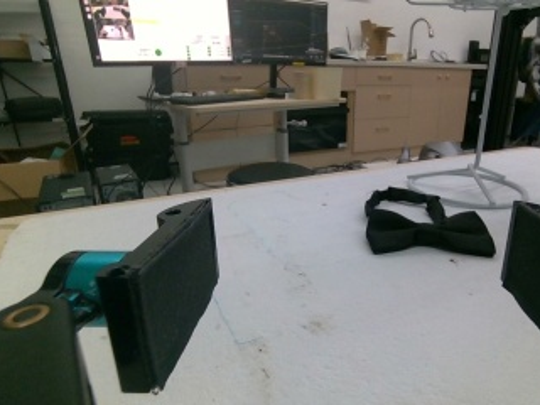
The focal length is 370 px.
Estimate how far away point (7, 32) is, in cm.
222.7
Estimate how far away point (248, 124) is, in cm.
247.0
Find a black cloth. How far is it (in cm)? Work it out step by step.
Location: (456, 233)
Endpoints: (368, 220), (481, 222)
Apparent size = √((481 − 368)² + (222 − 220)²) = 113 px
Actual size ≈ 9.4 cm
Depth = focal length × actual size / apparent size = 370 × 9.4 / 113 = 30.8 cm
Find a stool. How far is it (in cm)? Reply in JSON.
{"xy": [253, 172], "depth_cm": 130.8}
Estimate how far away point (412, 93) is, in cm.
308.0
